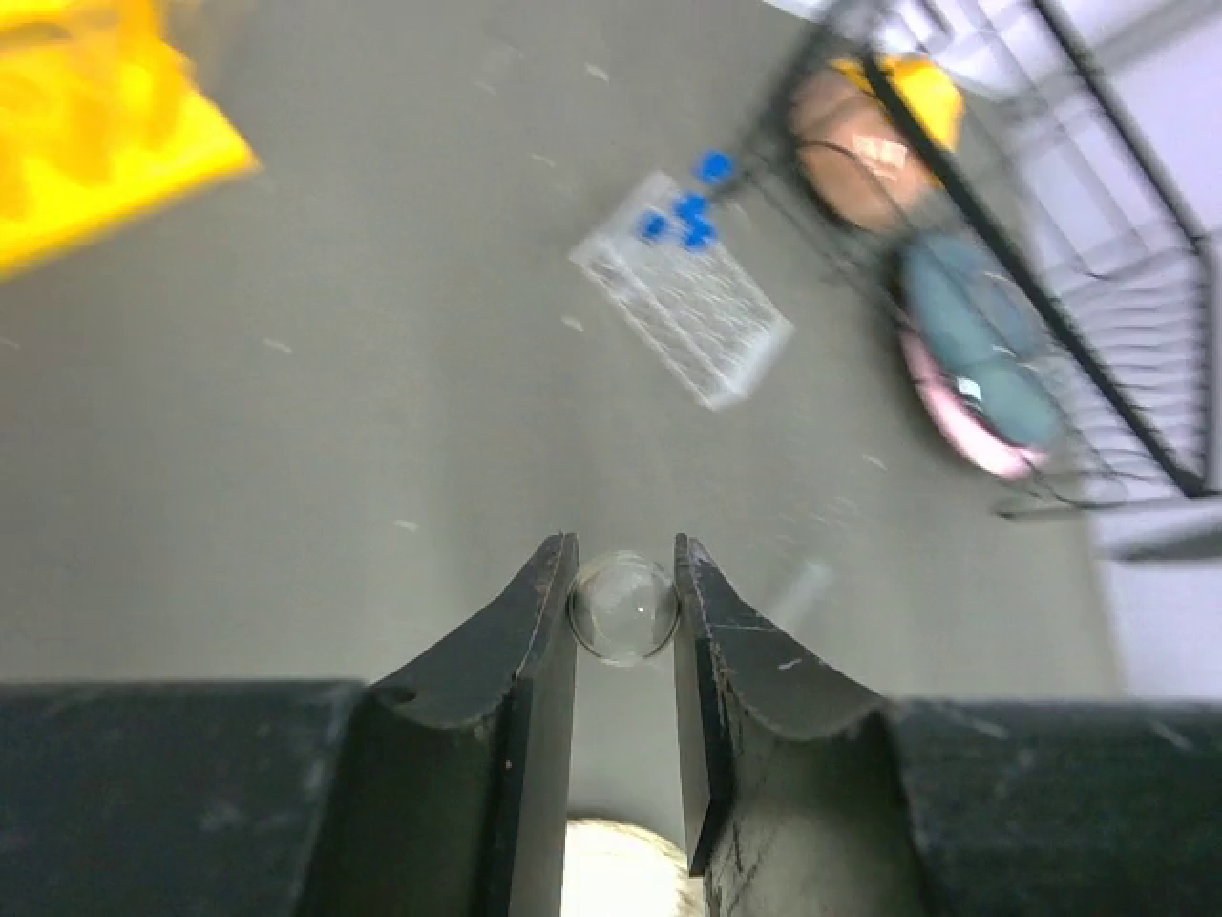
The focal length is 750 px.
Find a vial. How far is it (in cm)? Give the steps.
Position in the image: (621, 600)
Opposite edges: (623, 553), (623, 665)
Size in the image = 665 - 553 = 112 px
Real size: about 1.9 cm
Depth = focal length * real size / size in the image = 750 * 1.9 / 112 = 12.7 cm
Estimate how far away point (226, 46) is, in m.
0.373
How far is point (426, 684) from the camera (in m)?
0.077
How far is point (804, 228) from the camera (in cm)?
59.1
